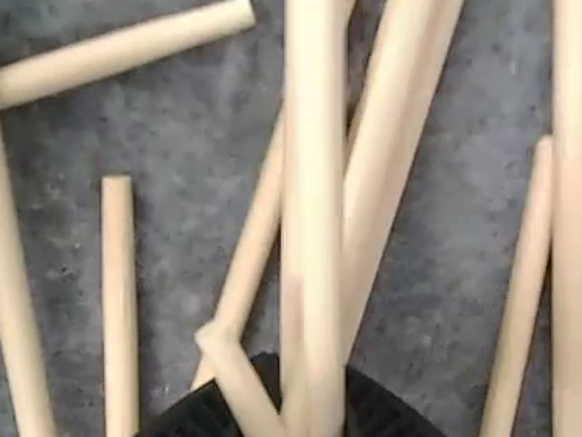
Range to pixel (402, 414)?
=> 11.3 centimetres
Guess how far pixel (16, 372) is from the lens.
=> 13.6 centimetres
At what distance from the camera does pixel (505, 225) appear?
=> 13.4 centimetres
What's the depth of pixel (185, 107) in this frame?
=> 13.2 centimetres
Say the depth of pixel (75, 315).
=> 14.3 centimetres
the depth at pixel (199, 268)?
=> 14.0 centimetres
